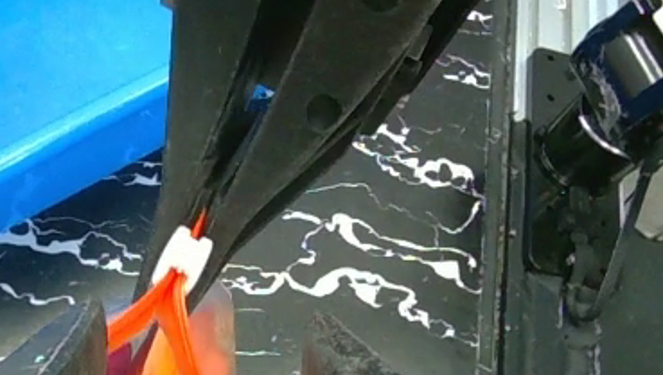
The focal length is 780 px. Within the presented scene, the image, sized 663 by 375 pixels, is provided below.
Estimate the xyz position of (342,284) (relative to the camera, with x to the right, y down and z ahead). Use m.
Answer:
(0.006, 0.064, 0.516)

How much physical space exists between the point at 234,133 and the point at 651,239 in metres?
0.481

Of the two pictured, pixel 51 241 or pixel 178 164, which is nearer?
pixel 178 164

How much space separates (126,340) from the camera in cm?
18.4

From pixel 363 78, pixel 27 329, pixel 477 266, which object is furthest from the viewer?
pixel 477 266

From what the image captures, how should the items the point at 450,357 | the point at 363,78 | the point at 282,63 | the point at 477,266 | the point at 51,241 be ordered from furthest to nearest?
the point at 477,266 → the point at 450,357 → the point at 51,241 → the point at 282,63 → the point at 363,78

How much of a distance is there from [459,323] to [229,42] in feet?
1.283

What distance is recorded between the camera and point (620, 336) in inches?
21.86

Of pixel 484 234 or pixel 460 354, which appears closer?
pixel 460 354

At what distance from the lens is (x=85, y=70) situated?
54.0cm

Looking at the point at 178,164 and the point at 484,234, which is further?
the point at 484,234

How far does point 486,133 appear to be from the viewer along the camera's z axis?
0.612 meters

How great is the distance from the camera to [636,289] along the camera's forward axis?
0.578m

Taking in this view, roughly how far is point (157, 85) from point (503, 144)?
0.303 metres

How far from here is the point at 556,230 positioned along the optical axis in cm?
57.9

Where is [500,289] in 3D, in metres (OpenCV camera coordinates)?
(0.112, 0.071, 0.549)

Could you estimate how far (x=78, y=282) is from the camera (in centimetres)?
46.6

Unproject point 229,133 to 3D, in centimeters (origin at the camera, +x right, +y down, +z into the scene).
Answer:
(-2.6, -1.3, 19.3)

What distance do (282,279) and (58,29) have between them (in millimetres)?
246

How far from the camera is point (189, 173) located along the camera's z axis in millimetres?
188

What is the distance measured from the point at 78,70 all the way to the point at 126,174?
90mm

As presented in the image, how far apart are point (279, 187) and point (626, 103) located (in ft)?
1.220

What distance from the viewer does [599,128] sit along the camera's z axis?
0.542 metres
